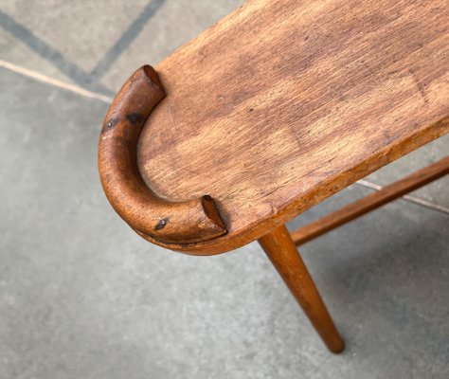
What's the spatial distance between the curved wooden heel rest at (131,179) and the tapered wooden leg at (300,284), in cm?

Approx. 36.1 centimetres

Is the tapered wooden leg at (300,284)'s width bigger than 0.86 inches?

Yes

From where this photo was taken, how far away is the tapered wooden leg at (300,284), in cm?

Approx. 158.3 centimetres

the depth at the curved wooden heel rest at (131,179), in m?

Approx. 1.409 metres

